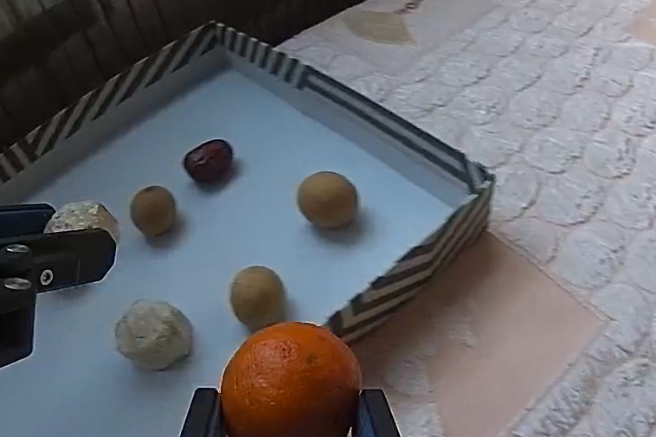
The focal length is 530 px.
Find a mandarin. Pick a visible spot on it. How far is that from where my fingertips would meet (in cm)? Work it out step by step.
Where the fingertips would meet: at (282, 417), depth ≈ 12.9 cm
Mandarin: at (291, 384), depth ≈ 10.9 cm
Forward = object depth − fingertip depth = 10.9 − 12.9 = -2.0 cm
Right of the fingertips ≈ 0.2 cm
Down from the fingertips ≈ -1.3 cm
Straight-line distance = √(forward² + right² + down²) = √((-2.0)² + 0.2² + (-1.3)²) = 2.4 cm
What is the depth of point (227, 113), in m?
0.323
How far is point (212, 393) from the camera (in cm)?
11.7
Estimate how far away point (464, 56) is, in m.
0.320
